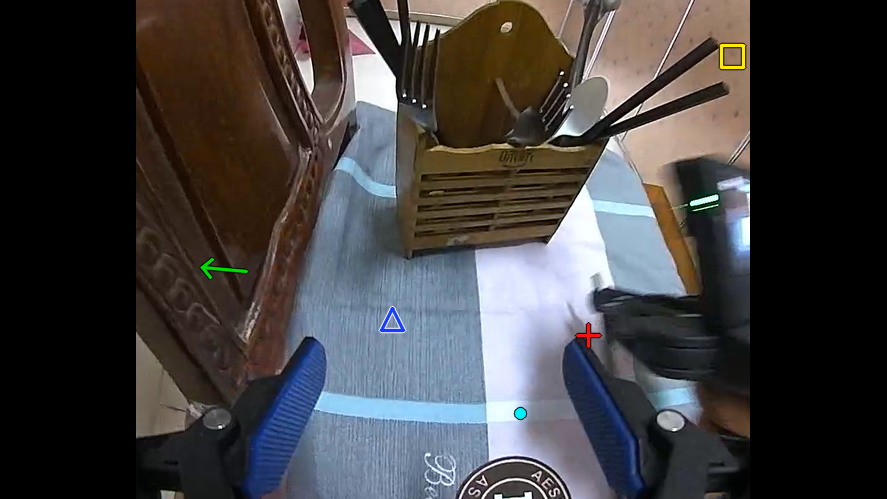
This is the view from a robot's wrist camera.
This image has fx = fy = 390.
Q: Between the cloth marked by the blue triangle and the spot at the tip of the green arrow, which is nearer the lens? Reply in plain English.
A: Of the spot at the tip of the green arrow and the cloth marked by the blue triangle, the one in front from the camera's view is the spot at the tip of the green arrow.
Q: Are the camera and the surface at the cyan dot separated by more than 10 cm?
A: Yes.
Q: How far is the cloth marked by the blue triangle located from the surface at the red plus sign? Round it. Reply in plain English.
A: A straight line from the cloth marked by the blue triangle to the surface at the red plus sign would be 16 cm long.
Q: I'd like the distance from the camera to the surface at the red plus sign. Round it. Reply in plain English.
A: The camera depth at the surface at the red plus sign is 30 cm.
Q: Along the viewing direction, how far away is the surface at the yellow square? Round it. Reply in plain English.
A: Along the camera's viewing axis, the surface at the yellow square is 63 cm out.
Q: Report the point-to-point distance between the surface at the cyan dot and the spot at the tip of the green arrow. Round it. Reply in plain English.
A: The direct distance between the surface at the cyan dot and the spot at the tip of the green arrow works out to 22 cm.
